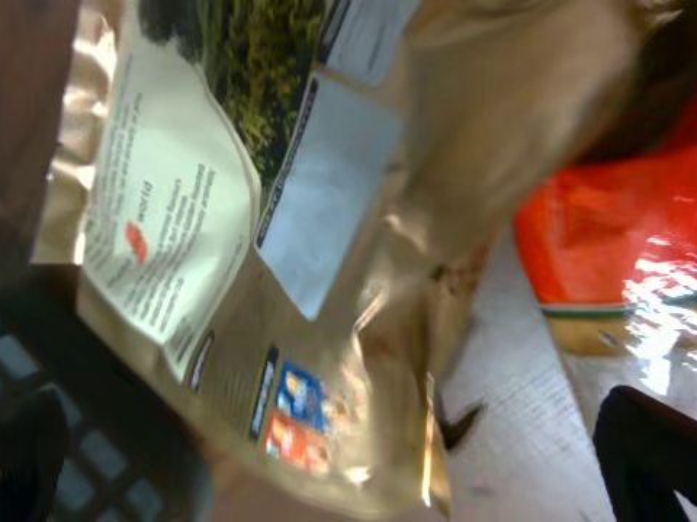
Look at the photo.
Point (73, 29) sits 24.6 cm from the camera.
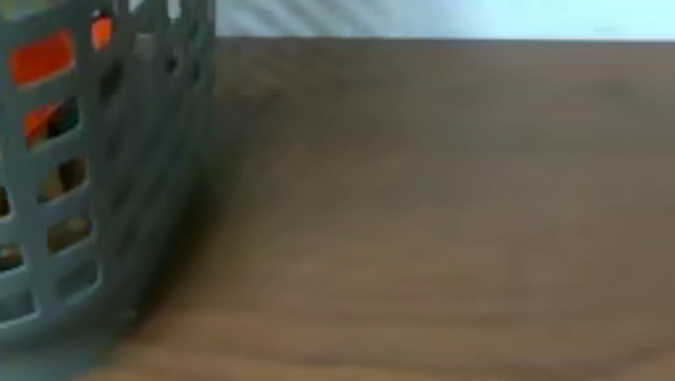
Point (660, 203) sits 43.4 cm from the camera.
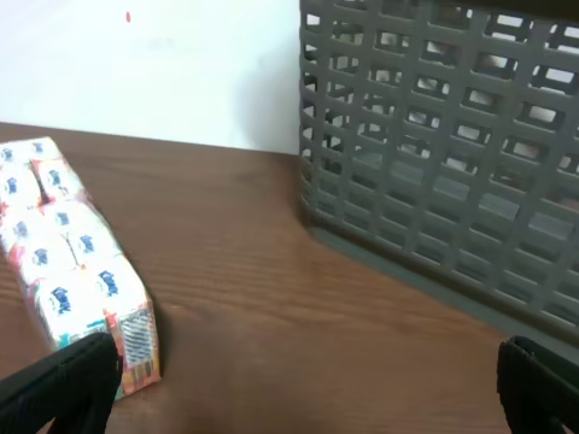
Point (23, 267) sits 25.9 cm from the camera.
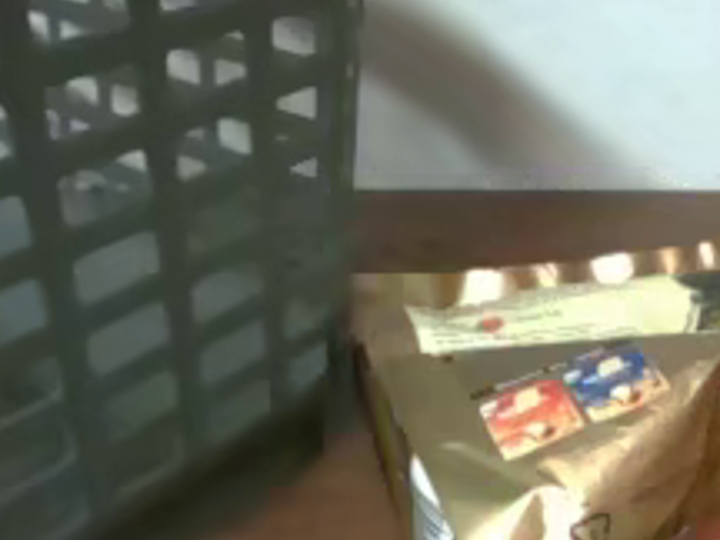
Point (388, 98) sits 62.1 cm from the camera.
